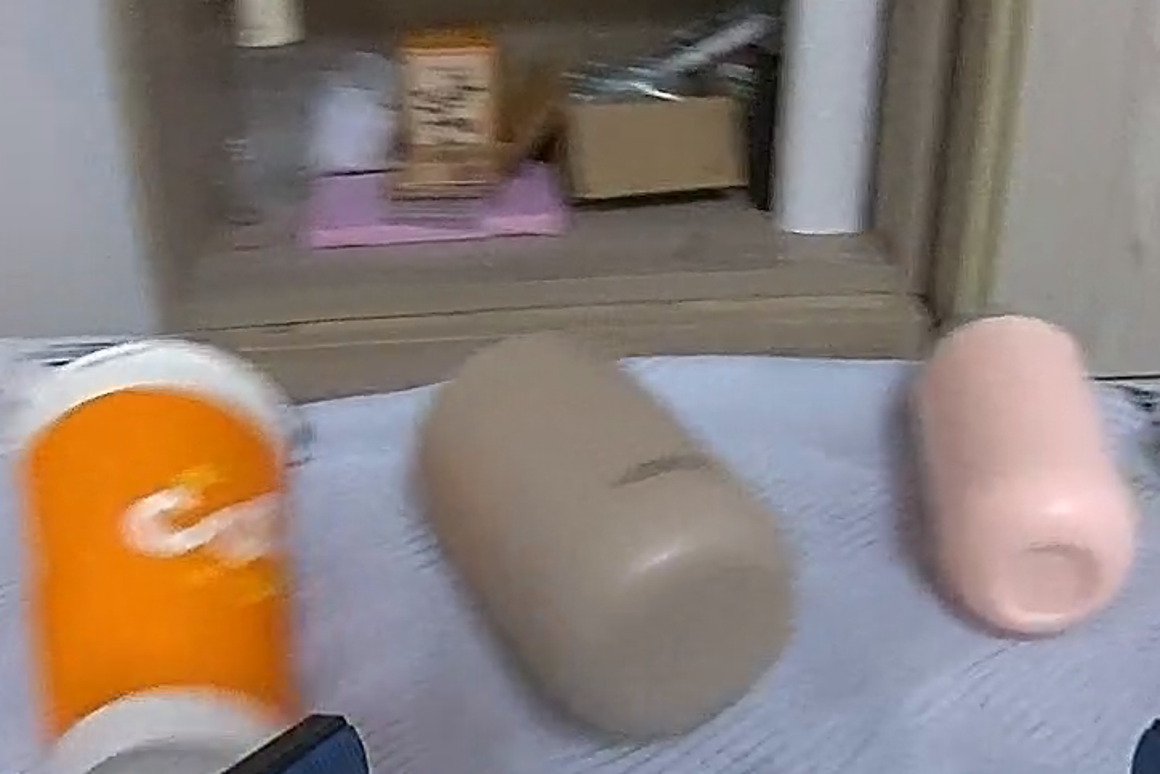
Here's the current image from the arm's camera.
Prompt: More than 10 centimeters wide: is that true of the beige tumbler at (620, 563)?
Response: no

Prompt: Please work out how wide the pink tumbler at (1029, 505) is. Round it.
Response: 6 centimeters

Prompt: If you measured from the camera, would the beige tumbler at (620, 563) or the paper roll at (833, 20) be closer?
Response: the beige tumbler

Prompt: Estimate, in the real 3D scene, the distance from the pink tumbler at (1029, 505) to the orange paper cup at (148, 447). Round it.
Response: 24 centimeters

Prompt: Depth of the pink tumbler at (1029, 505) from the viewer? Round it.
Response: 33 centimeters

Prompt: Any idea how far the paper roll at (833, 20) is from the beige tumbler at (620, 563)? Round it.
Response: 55 centimeters

